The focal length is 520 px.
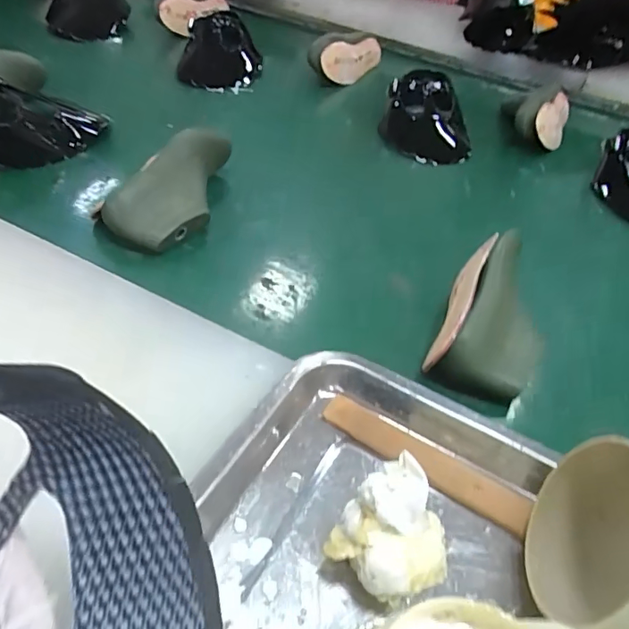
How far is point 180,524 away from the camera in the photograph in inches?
7.27

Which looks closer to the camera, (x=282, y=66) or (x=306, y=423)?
(x=306, y=423)

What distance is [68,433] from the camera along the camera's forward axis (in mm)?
199

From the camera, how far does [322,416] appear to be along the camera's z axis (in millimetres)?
344

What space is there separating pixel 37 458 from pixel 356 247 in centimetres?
42.9

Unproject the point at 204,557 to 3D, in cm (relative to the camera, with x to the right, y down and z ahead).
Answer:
(-3.9, 8.7, 18.6)

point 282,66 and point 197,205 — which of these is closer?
point 197,205

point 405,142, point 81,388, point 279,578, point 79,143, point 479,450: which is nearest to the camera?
point 81,388

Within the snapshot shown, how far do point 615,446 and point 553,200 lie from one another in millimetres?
478

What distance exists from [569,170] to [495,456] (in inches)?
21.46

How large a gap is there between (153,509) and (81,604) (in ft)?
0.118

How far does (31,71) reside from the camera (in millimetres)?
688

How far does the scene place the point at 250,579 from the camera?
0.873 ft

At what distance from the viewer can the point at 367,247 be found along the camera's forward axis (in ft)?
1.905

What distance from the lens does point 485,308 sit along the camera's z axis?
1.404 ft

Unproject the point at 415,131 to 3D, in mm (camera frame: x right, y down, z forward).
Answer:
(151, -272, 773)

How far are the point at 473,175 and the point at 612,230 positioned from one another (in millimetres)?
180

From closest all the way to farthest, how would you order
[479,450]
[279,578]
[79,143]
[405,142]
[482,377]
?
[279,578] → [479,450] → [482,377] → [79,143] → [405,142]

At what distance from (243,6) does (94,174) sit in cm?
71.3

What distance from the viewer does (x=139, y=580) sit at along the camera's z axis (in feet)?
0.593

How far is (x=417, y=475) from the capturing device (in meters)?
0.267

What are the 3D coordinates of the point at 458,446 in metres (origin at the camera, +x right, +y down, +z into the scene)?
(0.093, 0.085, 0.334)

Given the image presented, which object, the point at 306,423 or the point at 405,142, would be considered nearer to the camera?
the point at 306,423
